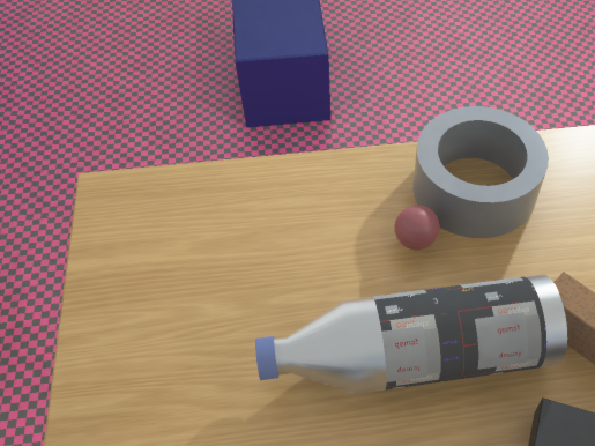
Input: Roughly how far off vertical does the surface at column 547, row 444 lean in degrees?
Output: roughly 90 deg
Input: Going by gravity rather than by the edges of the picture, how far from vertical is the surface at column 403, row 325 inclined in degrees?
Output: roughly 79 deg
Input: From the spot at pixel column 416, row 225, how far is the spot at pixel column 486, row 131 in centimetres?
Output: roughly 12.6 centimeters
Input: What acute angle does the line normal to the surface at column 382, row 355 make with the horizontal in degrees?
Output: roughly 47 deg
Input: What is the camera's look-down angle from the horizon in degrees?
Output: roughly 52 deg
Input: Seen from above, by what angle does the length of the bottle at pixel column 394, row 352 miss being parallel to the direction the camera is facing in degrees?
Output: roughly 89 deg
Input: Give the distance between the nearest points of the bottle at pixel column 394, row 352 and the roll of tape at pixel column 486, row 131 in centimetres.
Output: roughly 7.0 centimeters
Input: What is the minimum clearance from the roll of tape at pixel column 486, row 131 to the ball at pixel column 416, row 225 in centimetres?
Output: roughly 0.7 centimeters
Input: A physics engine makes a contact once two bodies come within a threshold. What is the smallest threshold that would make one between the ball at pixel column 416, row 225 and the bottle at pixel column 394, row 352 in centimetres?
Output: roughly 5.8 centimeters
